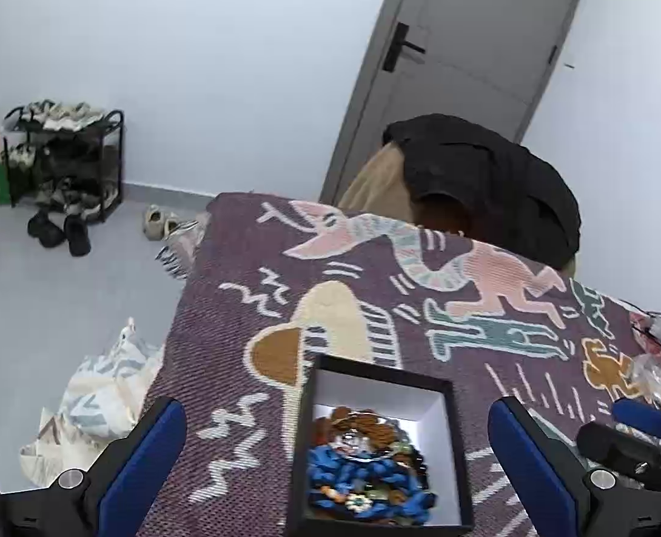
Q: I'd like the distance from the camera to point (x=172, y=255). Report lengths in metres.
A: 0.449 metres.
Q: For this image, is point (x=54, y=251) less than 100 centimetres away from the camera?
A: No.
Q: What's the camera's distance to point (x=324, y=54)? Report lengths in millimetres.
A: 1414 millimetres.
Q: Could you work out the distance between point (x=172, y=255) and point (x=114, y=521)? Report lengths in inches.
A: 16.8 inches.
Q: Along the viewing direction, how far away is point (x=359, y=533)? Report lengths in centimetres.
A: 16.4 centimetres.
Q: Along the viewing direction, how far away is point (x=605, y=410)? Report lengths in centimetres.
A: 35.8 centimetres.
